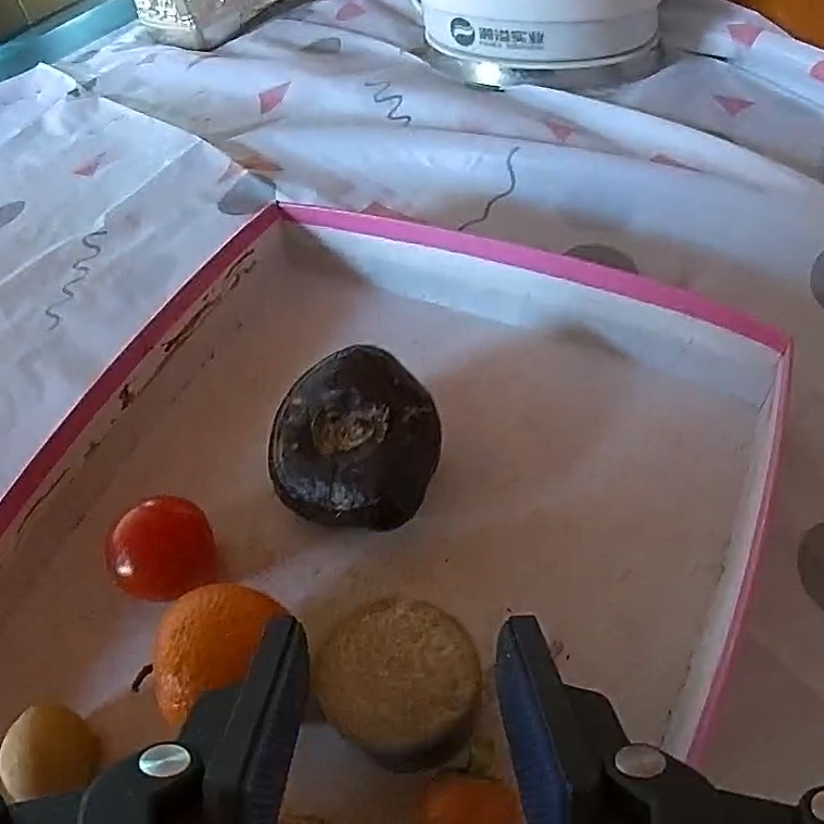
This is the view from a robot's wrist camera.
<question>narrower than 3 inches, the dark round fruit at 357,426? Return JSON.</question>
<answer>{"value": true}</answer>
